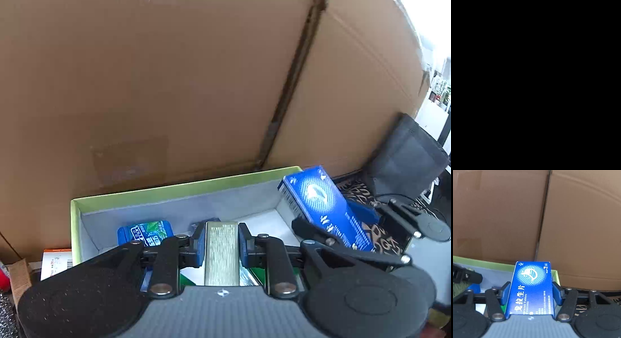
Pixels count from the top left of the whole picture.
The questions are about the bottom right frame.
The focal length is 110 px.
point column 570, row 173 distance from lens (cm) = 17.8
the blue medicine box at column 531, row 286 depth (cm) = 12.7
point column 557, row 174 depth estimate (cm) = 17.9
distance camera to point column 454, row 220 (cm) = 20.1
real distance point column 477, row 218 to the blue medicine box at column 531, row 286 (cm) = 18.6
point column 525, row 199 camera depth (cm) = 20.5
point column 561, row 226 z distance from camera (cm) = 22.5
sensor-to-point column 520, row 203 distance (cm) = 20.8
